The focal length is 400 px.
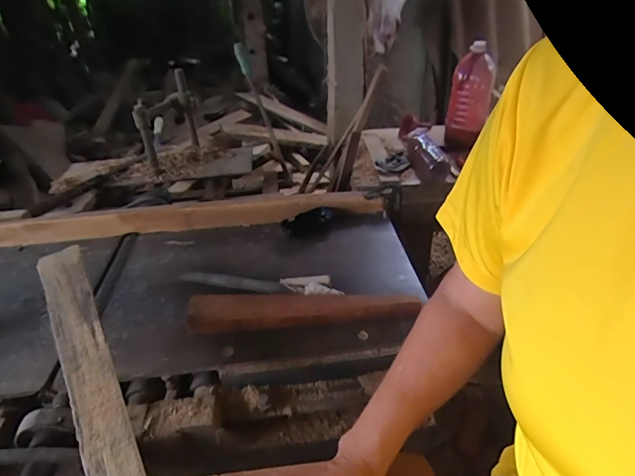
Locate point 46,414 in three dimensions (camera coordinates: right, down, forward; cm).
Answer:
(-34.9, 22.8, 51.8)

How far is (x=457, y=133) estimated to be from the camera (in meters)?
1.50

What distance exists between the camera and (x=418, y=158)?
4.767 feet

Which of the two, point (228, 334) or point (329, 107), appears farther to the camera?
point (329, 107)

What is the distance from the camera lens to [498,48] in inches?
87.69

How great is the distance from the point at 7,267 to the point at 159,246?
297 mm

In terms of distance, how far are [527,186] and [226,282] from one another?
55.7 centimetres

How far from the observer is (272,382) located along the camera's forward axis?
0.59 meters

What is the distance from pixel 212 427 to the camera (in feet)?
1.74

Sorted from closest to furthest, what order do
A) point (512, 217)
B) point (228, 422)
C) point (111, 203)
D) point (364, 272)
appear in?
point (512, 217) → point (228, 422) → point (364, 272) → point (111, 203)

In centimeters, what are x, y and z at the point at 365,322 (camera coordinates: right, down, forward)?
(7.2, 12.7, 60.5)

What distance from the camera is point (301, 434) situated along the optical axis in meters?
0.56

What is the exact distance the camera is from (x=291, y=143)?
273.5 cm

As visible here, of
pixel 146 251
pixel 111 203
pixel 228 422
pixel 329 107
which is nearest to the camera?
pixel 228 422

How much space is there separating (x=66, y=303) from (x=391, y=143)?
1.31m

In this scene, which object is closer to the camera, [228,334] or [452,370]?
[452,370]

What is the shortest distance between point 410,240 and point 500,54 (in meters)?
1.48

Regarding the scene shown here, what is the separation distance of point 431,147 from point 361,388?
1.02 m

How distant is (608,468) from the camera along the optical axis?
193 mm

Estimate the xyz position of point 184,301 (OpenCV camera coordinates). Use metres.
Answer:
(-0.223, 0.108, 0.676)

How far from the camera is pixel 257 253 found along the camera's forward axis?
2.586 feet

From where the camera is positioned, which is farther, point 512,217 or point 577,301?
point 512,217

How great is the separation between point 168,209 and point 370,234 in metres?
0.42
